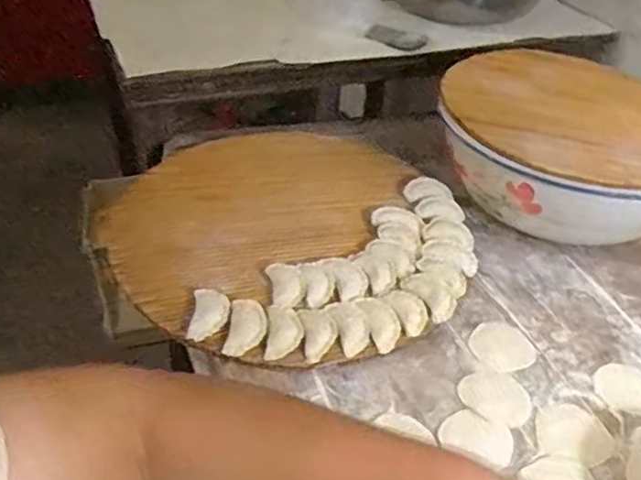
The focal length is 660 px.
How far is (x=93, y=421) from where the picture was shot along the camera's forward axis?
0.36m

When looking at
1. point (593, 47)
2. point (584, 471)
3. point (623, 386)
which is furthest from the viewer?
point (593, 47)

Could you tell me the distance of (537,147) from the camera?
31.40 inches

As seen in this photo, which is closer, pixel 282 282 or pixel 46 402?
pixel 46 402

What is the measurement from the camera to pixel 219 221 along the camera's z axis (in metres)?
0.83

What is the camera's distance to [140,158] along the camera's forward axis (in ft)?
3.49

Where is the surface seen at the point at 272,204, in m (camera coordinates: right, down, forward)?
(-0.063, -0.046, 0.859)

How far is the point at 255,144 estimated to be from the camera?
0.96m

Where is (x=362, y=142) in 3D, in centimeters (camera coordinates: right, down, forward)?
(6.6, -15.4, 103.0)

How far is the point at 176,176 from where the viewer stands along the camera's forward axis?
87.6 cm

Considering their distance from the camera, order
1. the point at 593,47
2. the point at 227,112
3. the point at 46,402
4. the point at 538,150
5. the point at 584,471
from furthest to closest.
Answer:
the point at 593,47
the point at 227,112
the point at 538,150
the point at 584,471
the point at 46,402

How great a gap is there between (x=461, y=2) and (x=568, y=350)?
684mm

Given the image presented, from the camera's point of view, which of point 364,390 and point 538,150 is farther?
point 538,150

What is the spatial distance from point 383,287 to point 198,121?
0.46 m

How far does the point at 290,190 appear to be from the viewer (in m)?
0.89

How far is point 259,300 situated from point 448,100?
0.38 m

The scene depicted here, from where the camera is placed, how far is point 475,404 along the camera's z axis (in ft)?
2.15

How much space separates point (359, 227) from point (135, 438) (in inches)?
20.07

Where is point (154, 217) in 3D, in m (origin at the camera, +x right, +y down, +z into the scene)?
(-0.207, -0.028, 0.821)

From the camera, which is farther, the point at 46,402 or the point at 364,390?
the point at 364,390

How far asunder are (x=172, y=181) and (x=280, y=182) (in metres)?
0.14

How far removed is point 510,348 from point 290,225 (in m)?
0.30

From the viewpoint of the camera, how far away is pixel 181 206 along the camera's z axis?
2.765 ft
